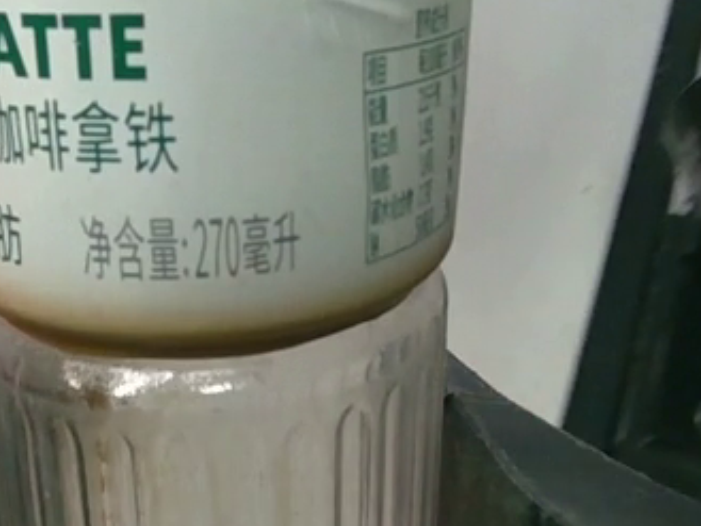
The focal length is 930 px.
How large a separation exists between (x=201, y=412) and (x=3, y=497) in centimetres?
3.0

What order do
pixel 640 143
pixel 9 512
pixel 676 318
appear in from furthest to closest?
pixel 640 143, pixel 676 318, pixel 9 512

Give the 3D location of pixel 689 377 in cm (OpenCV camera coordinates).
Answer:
(16.4, 5.6, 47.3)

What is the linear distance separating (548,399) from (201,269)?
427mm

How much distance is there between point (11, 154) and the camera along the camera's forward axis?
0.225 ft

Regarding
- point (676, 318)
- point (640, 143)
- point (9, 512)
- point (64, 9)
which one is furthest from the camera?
point (640, 143)

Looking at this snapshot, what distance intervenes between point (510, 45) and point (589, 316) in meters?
0.219

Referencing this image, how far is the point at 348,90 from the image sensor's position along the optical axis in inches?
2.72

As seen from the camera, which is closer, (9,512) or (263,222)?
(263,222)

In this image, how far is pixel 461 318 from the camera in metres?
0.509

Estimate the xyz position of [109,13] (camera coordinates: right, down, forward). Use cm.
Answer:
(-1.7, -1.8, 6.3)

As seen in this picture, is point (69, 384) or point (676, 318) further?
point (676, 318)

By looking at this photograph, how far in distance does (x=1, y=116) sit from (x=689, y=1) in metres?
0.656

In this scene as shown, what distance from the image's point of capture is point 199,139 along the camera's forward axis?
0.066 meters

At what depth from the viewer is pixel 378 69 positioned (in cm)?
7.0

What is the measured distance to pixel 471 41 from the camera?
2.099ft

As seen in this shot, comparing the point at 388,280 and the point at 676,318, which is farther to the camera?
the point at 676,318

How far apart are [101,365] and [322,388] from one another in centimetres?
1.9

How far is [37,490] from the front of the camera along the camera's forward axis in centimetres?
8.5

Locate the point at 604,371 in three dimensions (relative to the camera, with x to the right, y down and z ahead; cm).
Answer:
(12.7, 5.5, 48.6)

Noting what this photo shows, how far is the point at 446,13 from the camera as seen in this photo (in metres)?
0.075

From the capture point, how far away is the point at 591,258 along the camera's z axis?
526 millimetres

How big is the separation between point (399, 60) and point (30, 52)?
0.028 m
